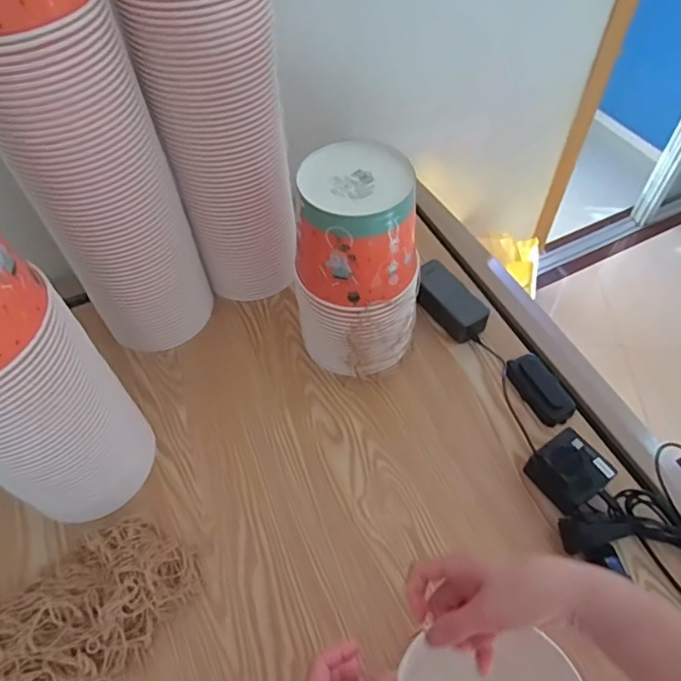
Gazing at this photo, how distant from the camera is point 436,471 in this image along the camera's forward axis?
2.266 feet

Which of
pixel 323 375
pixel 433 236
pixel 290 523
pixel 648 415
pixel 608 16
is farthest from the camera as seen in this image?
pixel 648 415

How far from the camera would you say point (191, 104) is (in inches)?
24.60

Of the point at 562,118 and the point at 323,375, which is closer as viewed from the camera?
the point at 323,375

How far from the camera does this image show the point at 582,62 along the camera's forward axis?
3.904ft

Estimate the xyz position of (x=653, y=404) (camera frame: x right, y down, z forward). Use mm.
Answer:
(1000, 204, 1701)

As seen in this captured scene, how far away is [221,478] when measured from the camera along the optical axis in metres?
0.69

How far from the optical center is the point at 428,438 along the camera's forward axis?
2.366ft

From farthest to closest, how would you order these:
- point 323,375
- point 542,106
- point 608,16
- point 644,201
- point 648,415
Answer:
point 644,201 > point 648,415 > point 542,106 > point 608,16 > point 323,375

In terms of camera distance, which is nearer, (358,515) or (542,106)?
(358,515)

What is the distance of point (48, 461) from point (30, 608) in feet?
0.51

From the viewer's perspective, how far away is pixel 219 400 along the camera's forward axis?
76.3 centimetres

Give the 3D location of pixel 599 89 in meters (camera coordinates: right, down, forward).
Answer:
(0.622, -0.602, 1.275)

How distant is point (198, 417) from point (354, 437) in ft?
0.72

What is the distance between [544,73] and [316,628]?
122.7cm

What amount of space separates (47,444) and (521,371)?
59.6cm

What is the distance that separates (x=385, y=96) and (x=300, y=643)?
121.5 centimetres

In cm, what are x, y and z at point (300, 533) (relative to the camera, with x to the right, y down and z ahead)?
(-4.8, 23.6, 65.0)

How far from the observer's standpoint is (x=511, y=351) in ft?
2.57

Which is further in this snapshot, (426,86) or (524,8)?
(426,86)

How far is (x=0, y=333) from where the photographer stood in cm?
42.2

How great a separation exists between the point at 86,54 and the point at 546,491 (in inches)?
27.25

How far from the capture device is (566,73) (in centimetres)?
120.9
